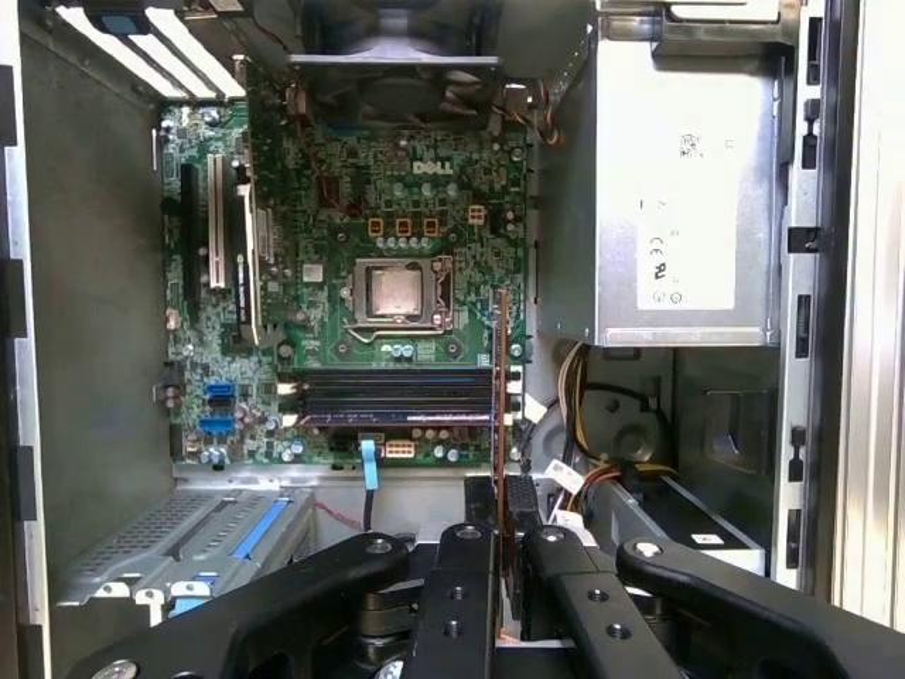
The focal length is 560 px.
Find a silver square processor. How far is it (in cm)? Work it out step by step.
Location: (393, 286)
Edge pixels: (371, 291), (420, 291)
Size in the image = 420 - 371 = 49 px
Real size: about 3.3 cm
Depth = focal length * real size / size in the image = 560 * 3.3 / 49 = 37.7 cm
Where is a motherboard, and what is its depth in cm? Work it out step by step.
Location: (341, 260)
Edge pixels: (166, 272), (525, 278)
Size in the image = sqrt((525 - 166)^2 + (278 - 272)^2) = 359 px
Real size: about 24.4 cm
Depth = focal length * real size / size in the image = 560 * 24.4 / 359 = 38.1 cm
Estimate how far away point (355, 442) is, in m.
0.387
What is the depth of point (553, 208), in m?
0.334
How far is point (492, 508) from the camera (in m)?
0.147
